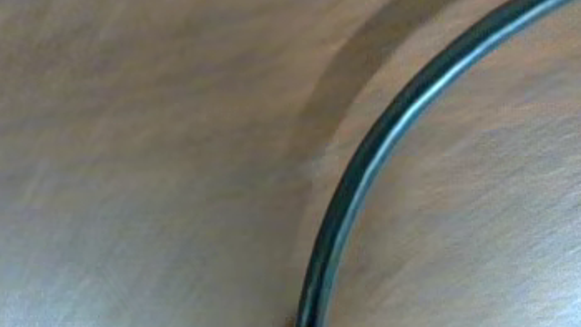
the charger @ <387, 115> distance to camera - 9 centimetres
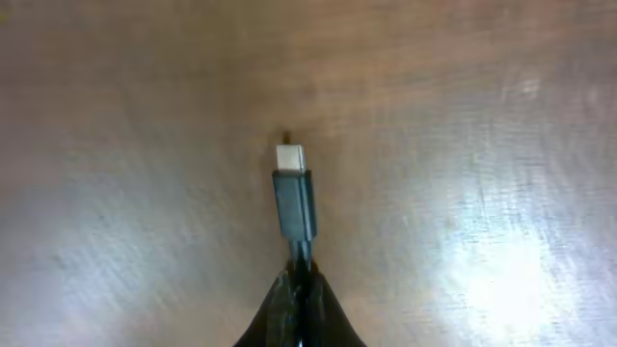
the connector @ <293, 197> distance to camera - 9 centimetres
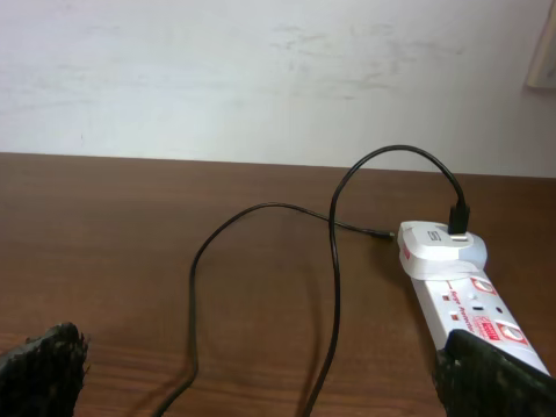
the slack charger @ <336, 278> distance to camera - 38 centimetres
